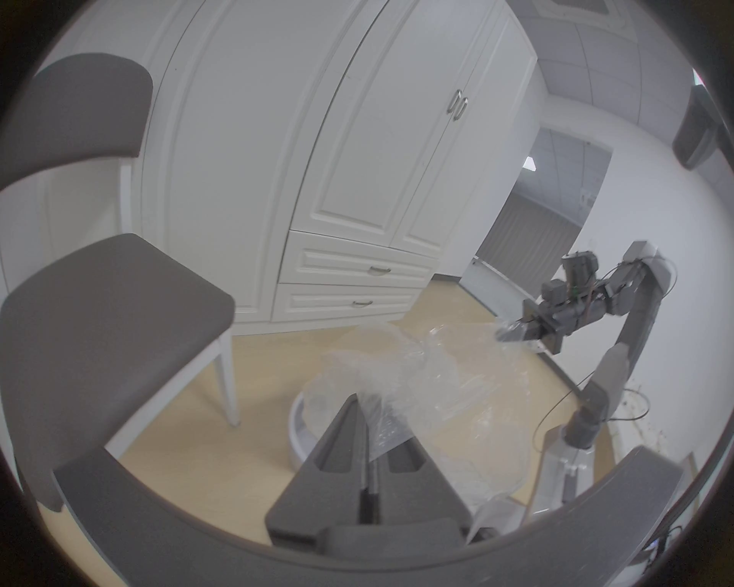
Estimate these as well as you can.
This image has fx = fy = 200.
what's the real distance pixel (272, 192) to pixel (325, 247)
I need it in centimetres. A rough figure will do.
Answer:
Roughly 24 centimetres
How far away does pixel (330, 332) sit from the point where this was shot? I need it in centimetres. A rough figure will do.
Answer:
Roughly 90 centimetres
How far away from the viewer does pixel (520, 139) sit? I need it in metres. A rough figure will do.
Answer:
Roughly 1.44 metres
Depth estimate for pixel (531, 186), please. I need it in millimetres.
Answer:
Roughly 4062 millimetres
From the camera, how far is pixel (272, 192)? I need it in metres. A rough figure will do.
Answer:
Roughly 0.44 metres
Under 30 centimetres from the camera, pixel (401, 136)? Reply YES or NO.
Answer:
NO
